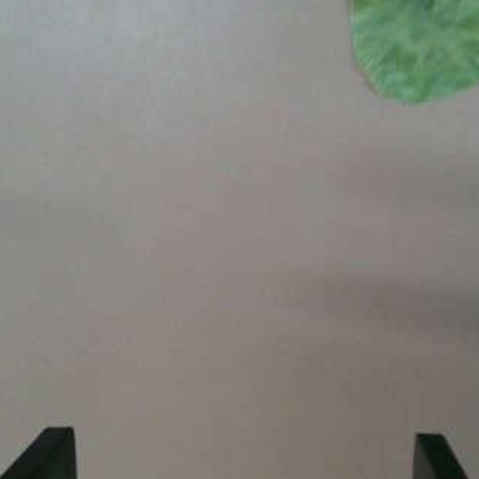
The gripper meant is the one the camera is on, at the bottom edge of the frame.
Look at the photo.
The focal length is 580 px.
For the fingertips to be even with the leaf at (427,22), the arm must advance 9.9 in.
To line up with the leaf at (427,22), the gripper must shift right.
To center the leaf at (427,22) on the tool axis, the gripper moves 4.4 in right and 7.6 in up.
